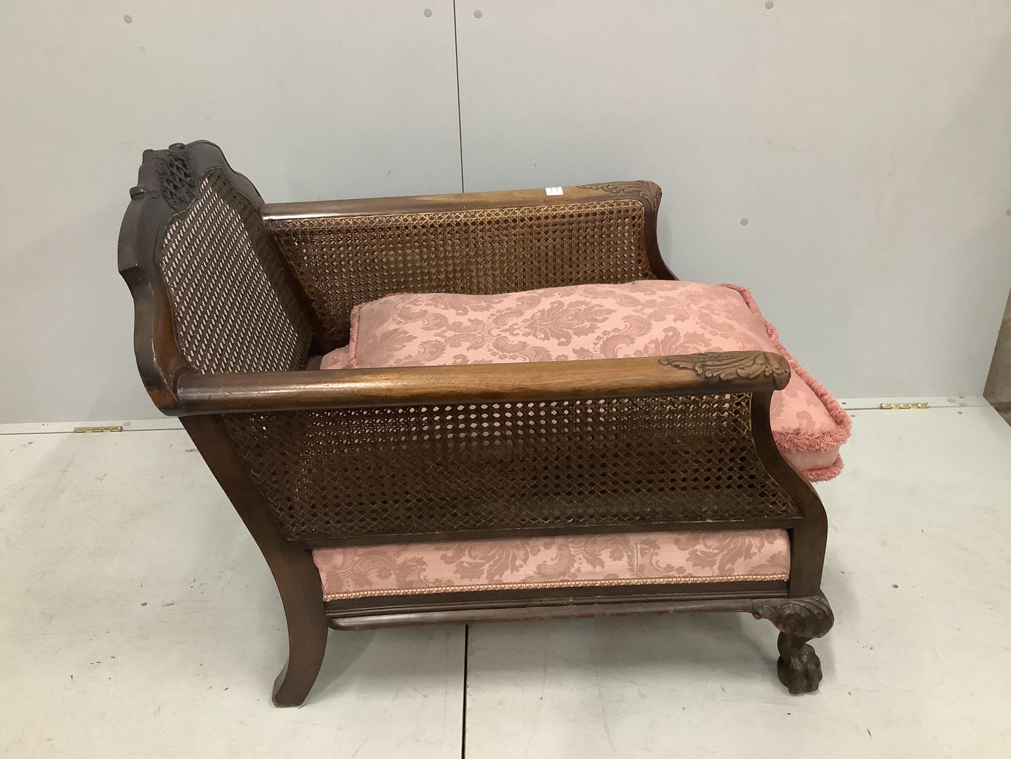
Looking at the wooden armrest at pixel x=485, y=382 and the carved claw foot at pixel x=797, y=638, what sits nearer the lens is the wooden armrest.
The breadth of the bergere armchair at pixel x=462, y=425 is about 72 centimetres.
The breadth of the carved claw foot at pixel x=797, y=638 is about 7 centimetres.
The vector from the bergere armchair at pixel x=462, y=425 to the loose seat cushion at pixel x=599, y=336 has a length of 23 centimetres.
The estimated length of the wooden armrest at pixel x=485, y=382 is 67 centimetres.
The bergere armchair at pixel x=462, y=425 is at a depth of 125 centimetres.
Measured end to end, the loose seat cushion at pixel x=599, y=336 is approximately 67 centimetres.
